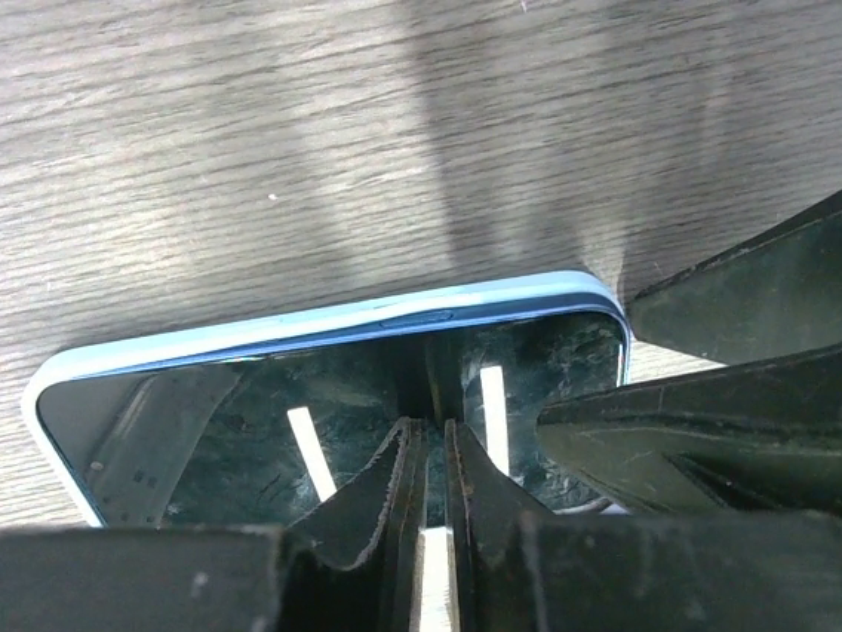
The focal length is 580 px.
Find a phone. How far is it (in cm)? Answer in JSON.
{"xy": [231, 423], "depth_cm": 14.6}
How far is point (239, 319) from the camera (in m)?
0.146
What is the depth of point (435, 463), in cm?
16.2
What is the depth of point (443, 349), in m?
0.142
